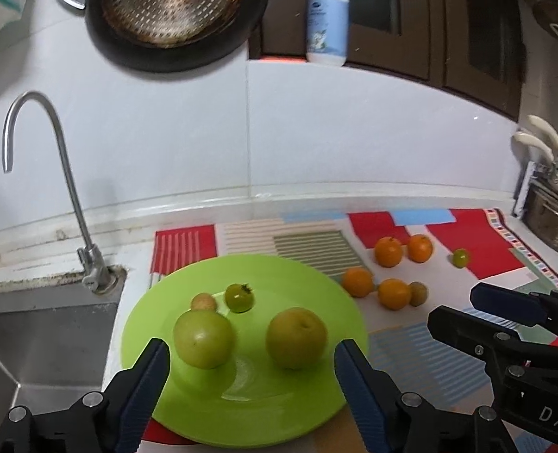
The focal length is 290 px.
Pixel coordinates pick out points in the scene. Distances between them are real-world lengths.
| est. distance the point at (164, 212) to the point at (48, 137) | 8.6 inches |
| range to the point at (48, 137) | 11.5 inches |
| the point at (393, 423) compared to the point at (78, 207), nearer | the point at (393, 423) |
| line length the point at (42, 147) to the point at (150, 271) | 10.2 inches |
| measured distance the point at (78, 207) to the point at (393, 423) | 13.6 inches |
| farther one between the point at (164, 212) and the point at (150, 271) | the point at (164, 212) |
